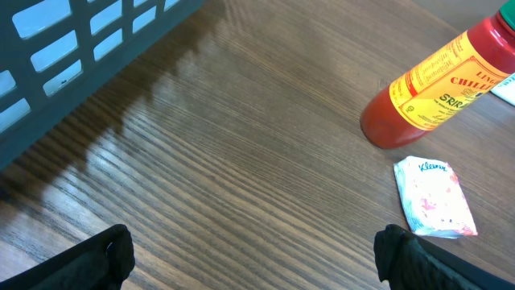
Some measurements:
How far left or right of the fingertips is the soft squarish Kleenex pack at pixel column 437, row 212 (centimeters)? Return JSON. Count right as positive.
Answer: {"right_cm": 16.2}
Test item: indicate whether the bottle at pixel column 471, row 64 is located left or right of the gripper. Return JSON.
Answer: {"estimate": "right"}
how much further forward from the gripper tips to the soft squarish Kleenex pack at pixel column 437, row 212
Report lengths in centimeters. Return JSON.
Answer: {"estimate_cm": 11.3}
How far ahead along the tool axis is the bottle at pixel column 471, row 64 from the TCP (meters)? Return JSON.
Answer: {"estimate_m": 0.128}
